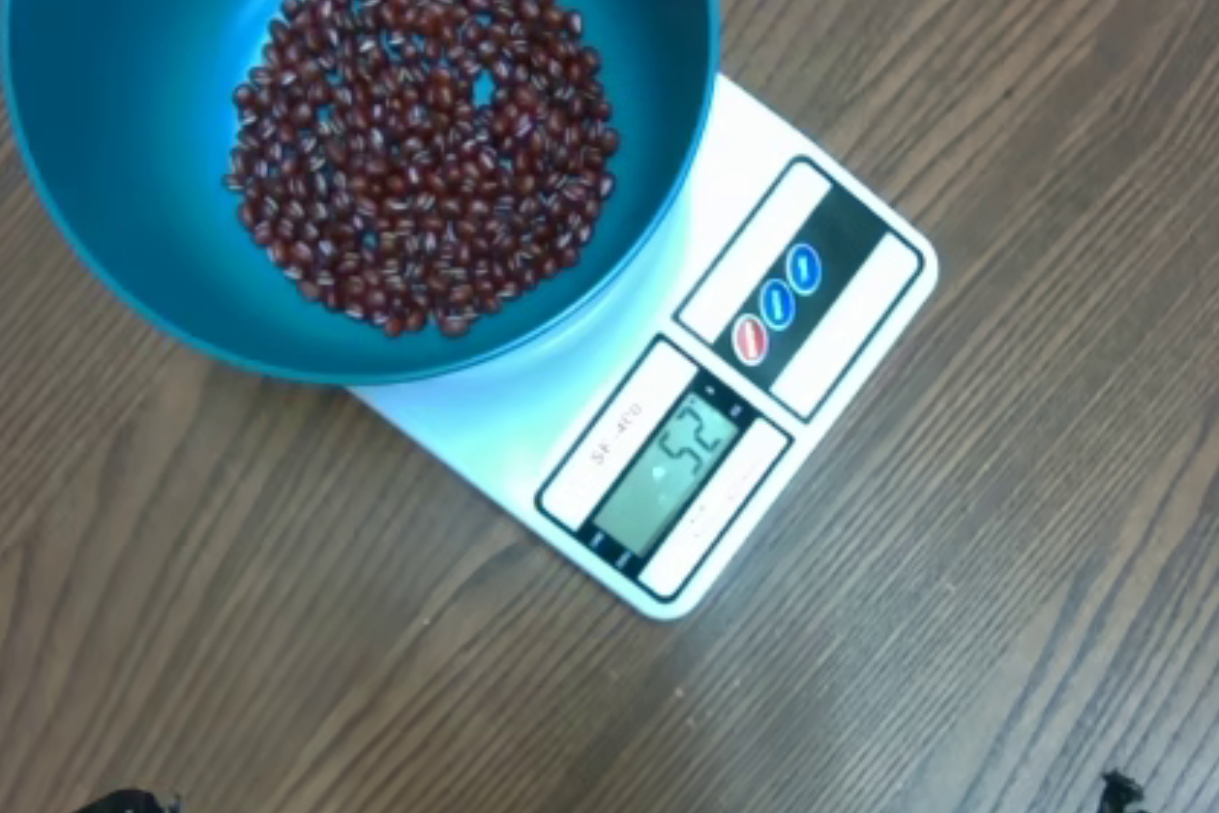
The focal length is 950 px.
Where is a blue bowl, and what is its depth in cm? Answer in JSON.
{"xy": [126, 59], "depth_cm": 25.2}
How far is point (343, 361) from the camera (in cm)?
25.7
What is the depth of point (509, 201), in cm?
27.7
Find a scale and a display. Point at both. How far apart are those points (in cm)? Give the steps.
Scale: pixel (637, 434), depth ≈ 29.8 cm
Display: pixel (695, 439), depth ≈ 30.0 cm
Offset across the image ≈ 1.8 cm
Depth offset = 30.0 − 29.8 = 0.2 cm
Total distance = √(offset across the image² + depth offset²) = √(1.8² + 0.2²) = 1.8 cm
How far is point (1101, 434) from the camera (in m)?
0.32
